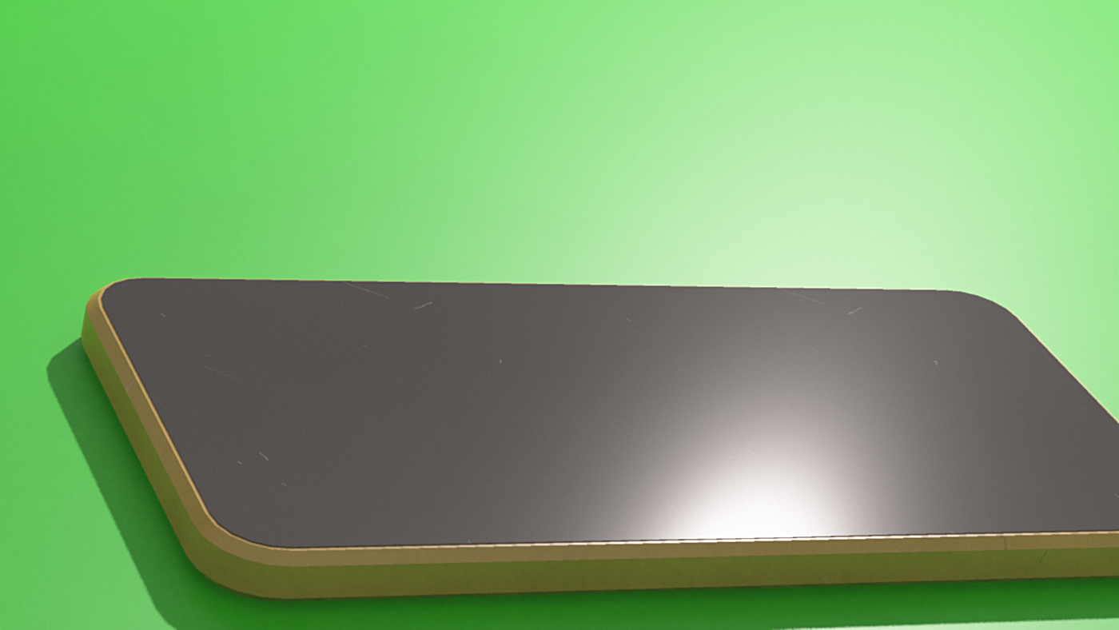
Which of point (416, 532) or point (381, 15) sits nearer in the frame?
point (416, 532)

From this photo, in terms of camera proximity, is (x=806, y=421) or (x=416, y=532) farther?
(x=806, y=421)

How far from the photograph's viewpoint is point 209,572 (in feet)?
1.416

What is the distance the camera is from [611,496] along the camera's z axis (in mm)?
460

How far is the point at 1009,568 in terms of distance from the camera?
47.7cm

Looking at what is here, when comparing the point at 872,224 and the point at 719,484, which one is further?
the point at 872,224

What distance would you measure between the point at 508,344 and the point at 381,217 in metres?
0.057

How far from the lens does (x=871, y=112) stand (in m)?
0.630

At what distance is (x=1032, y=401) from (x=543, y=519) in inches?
3.98

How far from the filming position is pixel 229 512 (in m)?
0.434

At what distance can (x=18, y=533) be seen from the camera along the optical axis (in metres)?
0.434

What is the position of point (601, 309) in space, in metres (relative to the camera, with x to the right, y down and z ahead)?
(0.007, -0.001, 0.511)

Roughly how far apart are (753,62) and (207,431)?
217 millimetres

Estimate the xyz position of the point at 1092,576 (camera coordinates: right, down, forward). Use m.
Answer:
(0.078, 0.038, 0.484)

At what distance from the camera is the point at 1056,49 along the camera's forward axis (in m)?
0.683

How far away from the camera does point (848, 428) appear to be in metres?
0.494

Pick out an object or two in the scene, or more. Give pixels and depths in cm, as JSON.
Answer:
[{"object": "phone", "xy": [602, 436], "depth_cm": 47.5}]

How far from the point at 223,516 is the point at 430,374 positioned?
0.057 m
